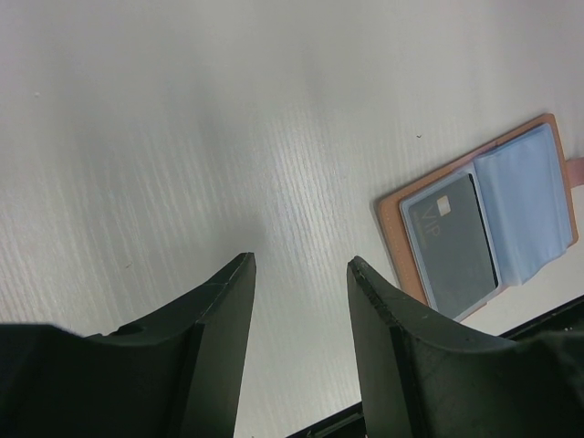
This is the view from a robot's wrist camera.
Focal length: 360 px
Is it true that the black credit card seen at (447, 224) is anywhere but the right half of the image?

no

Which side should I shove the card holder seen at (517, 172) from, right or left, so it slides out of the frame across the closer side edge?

left

